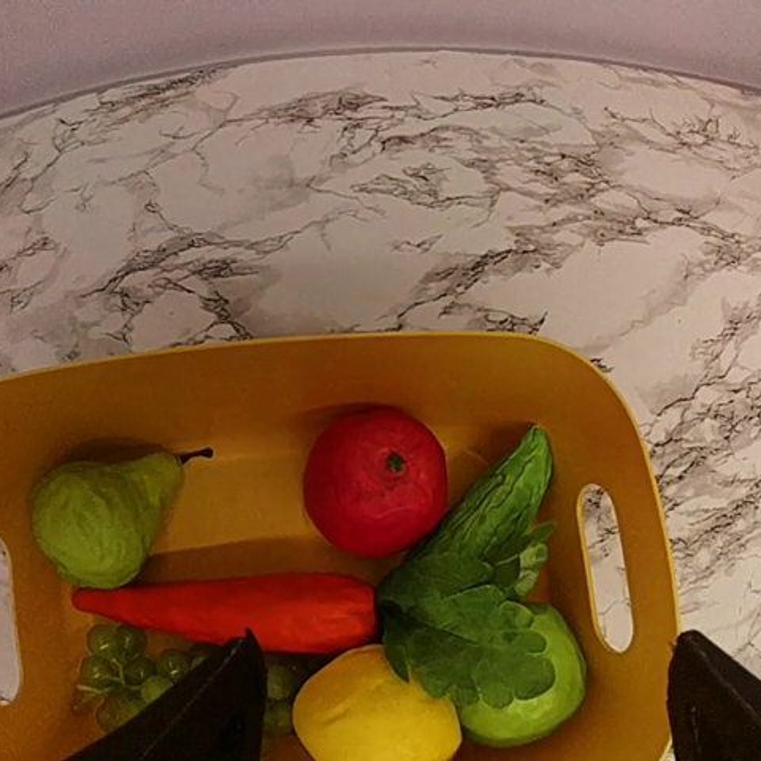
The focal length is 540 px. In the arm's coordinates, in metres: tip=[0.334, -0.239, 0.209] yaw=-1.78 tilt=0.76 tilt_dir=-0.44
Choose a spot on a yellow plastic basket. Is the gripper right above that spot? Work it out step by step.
Yellow plastic basket: at (292, 360)
Where the gripper would land: (395, 601)
Gap right in the image: about -0.047 m
Gap up in the image: about 0.097 m
Image right, in the arm's axes = (cos(yaw), sin(yaw)) = (cos(-1.78), sin(-1.78)) = (-0.208, -0.978)
Image up, in the arm's axes = (-sin(yaw), cos(yaw)) = (0.978, -0.208)
Move = gap right * image right + gap up * image up = -0.047 * (-0.208, -0.978) + 0.097 * (0.978, -0.208) = (0.105, 0.026) m
Target = tip + move = (0.334, -0.239) + (0.105, 0.026) = (0.439, -0.213) m
Distance to move = sqrt(0.105^2 + 0.026^2) = 0.108 m
Lined up (within 0.02 m)? 0.108 >= 0.02, so no
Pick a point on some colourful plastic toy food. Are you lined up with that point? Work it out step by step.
Colourful plastic toy food: at (374, 482)
Where the gripper would land: (395, 601)
Gap right in the image: about -0.011 m
Gap up in the image: about 0.054 m
Image right, in the arm's axes = (cos(yaw), sin(yaw)) = (cos(-1.78), sin(-1.78)) = (-0.208, -0.978)
Image up, in the arm's axes = (-sin(yaw), cos(yaw)) = (0.978, -0.208)
Move = gap right * image right + gap up * image up = -0.011 * (-0.208, -0.978) + 0.054 * (0.978, -0.208) = (0.055, 0.000) m
Target = tip + move = (0.334, -0.239) + (0.055, 0.000) = (0.389, -0.239) m
Distance to move = sqrt(0.055^2 + 0.000^2) = 0.055 m
Lined up (within 0.02 m)? 0.055 >= 0.02, so no
